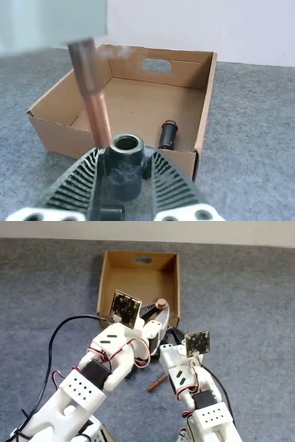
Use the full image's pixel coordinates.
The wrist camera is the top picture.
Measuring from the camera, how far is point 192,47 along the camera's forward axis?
0.416 m

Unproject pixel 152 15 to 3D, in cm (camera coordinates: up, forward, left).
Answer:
(18.4, 39.9, -0.4)

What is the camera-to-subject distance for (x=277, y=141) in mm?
261

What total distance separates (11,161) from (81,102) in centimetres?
12.0

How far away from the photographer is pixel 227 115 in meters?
0.303

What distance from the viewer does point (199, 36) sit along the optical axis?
0.397 metres

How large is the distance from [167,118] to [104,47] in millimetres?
169

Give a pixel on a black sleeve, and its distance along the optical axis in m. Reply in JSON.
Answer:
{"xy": [125, 168], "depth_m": 0.104}

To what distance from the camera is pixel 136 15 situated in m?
0.410

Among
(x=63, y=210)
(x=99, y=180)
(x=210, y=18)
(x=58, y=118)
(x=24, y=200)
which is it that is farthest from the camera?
(x=210, y=18)

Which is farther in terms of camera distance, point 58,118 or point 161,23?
point 161,23

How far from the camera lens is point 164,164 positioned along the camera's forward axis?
104 millimetres

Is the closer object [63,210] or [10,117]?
[63,210]

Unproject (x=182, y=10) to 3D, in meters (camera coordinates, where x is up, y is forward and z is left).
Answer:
(0.181, 0.376, -0.058)

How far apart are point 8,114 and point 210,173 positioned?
0.322 m

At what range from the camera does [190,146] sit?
26.4cm

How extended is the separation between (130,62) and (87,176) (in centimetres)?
29.6

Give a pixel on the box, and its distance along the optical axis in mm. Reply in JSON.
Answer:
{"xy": [60, 133], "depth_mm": 234}

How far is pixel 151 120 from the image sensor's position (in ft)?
0.996
